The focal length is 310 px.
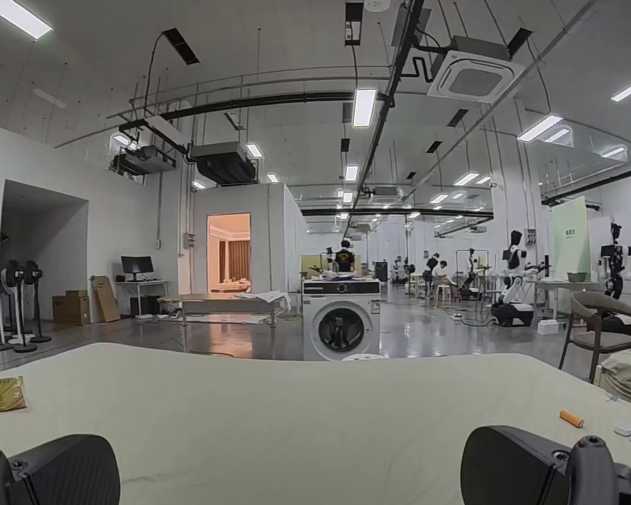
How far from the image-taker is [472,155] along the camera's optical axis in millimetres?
8016

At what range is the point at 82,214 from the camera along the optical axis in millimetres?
4737

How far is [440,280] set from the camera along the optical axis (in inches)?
311.64

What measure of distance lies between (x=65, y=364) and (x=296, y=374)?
900mm

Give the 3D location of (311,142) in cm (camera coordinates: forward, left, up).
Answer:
(916.0, 10.2, 341.8)

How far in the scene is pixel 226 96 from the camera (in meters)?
6.668

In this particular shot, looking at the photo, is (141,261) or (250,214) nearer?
(141,261)

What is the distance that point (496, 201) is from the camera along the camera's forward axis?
22.381 ft

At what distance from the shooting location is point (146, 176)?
6737 millimetres

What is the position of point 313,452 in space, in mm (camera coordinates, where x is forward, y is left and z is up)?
(511, -1, -386)

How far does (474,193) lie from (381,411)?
9427 millimetres

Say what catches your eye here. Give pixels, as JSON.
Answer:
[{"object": "gold packet", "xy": [0, 394]}, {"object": "small orange cylinder", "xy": [571, 417]}]

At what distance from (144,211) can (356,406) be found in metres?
7.318

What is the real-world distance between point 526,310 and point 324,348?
3.838m

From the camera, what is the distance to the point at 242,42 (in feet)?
16.605

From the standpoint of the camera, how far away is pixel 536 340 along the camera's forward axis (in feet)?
10.835

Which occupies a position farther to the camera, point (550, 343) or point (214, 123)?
point (214, 123)

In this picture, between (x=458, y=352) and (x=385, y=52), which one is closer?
(x=458, y=352)
